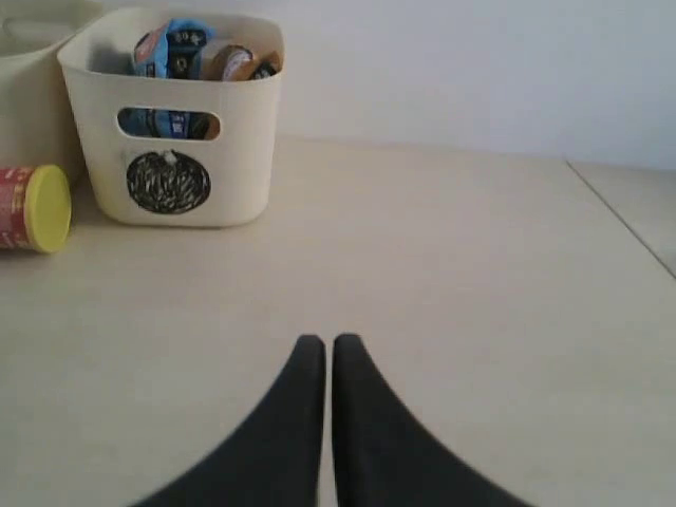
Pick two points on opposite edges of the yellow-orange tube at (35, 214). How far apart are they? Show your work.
True size ~ 6.5 cm
Opposite edges: (35, 167), (35, 250)
Apparent size = 250 - 167 = 83 px
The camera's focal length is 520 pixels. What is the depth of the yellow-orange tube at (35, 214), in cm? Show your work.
Distance from the camera = focal length * true size / apparent size = 520 * 6.5 / 83 = 40.7 cm
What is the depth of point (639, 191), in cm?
65.0
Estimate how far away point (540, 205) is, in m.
0.593
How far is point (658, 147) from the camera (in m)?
0.707
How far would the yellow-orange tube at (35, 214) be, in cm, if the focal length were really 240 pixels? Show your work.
Distance from the camera = focal length * true size / apparent size = 240 * 6.5 / 83 = 18.8 cm
